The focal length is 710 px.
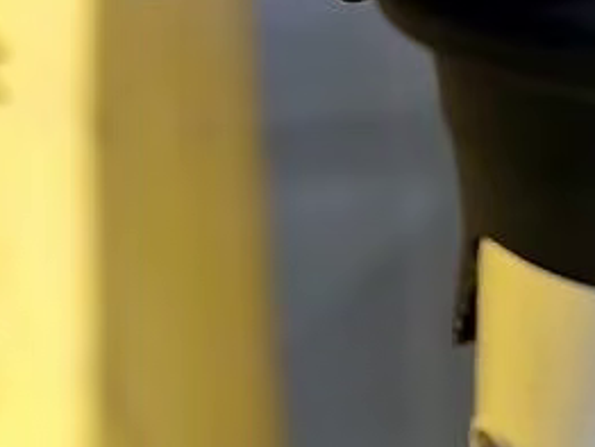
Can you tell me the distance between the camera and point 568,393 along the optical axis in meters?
0.08

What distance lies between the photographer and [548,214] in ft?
0.23

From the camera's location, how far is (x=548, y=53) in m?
0.06

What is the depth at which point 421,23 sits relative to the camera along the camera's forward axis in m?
0.07

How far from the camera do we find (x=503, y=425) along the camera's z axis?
0.284 ft

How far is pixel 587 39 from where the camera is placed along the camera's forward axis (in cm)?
5.7

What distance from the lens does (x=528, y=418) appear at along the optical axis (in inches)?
3.27

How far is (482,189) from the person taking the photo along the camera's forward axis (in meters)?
0.07

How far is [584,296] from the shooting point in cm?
7.3
